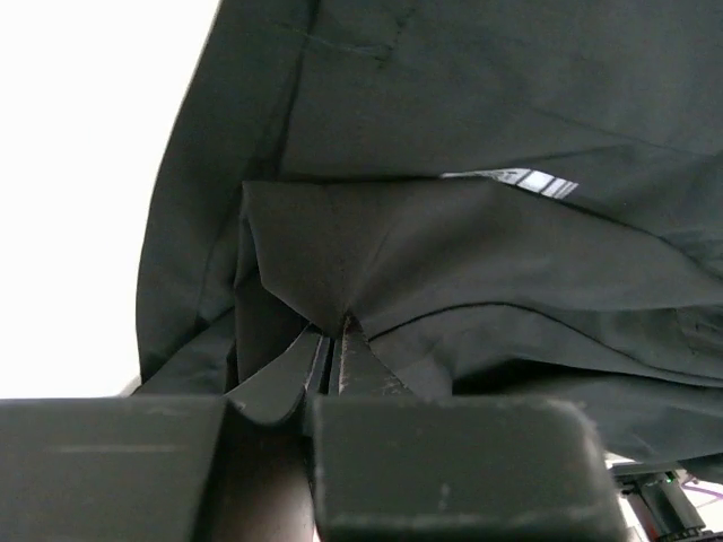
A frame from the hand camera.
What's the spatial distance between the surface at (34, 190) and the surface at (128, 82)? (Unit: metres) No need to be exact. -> Somewhere around 0.05 metres.
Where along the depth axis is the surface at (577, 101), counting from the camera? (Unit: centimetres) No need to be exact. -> Somewhere near 14 centimetres.
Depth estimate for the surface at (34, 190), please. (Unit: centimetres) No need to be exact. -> Close to 14 centimetres.
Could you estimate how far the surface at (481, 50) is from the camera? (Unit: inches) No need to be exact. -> 5 inches.
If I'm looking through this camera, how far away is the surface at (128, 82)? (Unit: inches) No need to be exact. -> Estimated at 5 inches.
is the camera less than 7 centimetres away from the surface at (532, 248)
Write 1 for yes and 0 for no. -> 0
